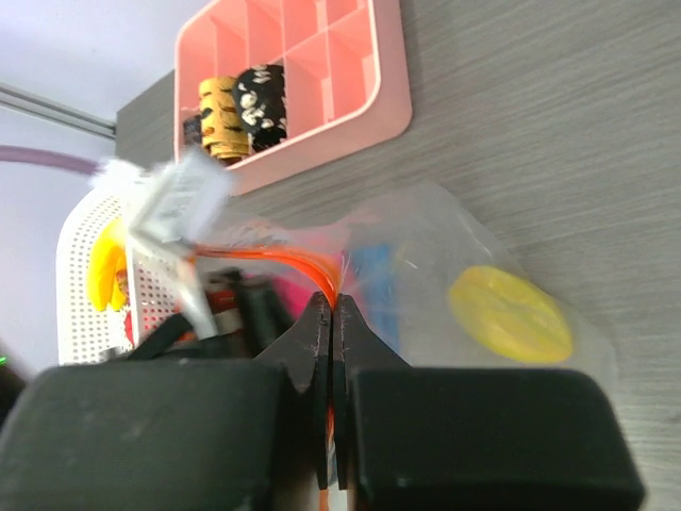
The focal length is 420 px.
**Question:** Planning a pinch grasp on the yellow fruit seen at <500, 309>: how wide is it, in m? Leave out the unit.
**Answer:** 0.07

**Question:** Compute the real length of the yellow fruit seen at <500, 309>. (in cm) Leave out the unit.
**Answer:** 11

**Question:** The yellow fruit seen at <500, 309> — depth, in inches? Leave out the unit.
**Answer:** 14

